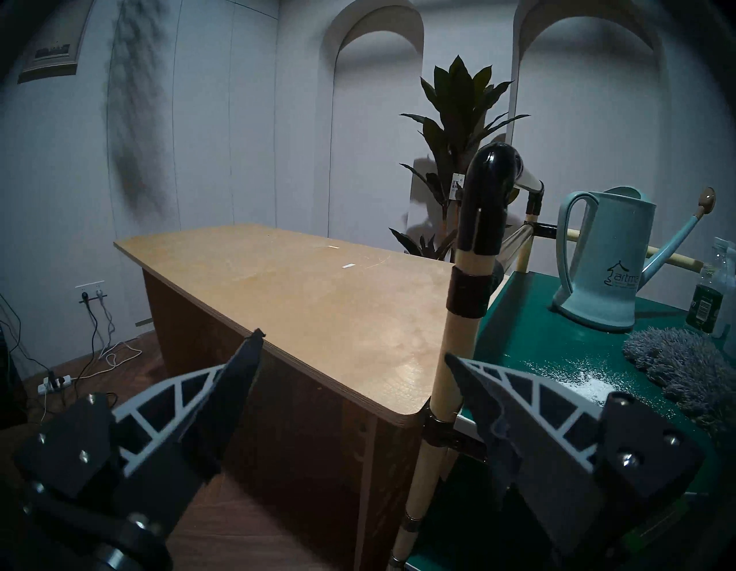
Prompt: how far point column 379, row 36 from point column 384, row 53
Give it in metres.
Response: It comes to 0.14 m.

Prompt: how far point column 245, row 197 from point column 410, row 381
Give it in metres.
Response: It comes to 2.20 m.

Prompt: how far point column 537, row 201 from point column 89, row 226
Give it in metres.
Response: It comes to 2.08 m.

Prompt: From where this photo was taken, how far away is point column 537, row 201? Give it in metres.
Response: That's 0.62 m.

